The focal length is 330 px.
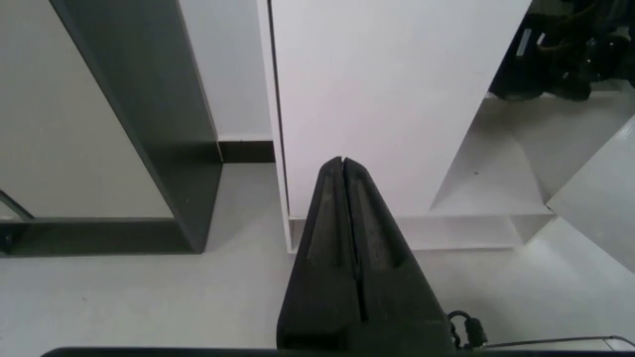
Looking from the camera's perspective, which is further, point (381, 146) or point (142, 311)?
point (142, 311)

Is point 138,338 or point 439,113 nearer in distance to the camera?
point 439,113

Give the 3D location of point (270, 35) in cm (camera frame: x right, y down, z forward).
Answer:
(-5.1, -16.3, 35.9)

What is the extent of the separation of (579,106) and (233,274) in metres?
0.744

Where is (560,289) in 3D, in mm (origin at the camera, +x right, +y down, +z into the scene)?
(532, 234, 701)

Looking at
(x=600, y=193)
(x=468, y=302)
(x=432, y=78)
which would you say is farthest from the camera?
(x=468, y=302)

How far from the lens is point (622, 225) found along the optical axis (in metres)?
0.534

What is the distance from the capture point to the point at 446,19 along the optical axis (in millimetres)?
354

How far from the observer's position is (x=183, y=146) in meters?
0.634

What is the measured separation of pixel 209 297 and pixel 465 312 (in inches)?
21.04

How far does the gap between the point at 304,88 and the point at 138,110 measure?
251 mm

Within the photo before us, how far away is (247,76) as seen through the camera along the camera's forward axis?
0.721 meters

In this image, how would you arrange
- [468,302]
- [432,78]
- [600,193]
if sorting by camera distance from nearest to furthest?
[432,78] → [600,193] → [468,302]

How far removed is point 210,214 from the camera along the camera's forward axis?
2.589 feet

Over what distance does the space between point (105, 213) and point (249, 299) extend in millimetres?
323

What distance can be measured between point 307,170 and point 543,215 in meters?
0.512

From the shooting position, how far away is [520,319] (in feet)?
2.172

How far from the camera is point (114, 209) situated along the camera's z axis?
591mm

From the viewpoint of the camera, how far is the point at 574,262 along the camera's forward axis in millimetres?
738

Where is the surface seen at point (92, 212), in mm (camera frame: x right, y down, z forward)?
(-412, 56, 594)

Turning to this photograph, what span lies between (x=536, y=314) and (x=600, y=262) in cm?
23.0

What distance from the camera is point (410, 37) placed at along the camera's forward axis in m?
0.367
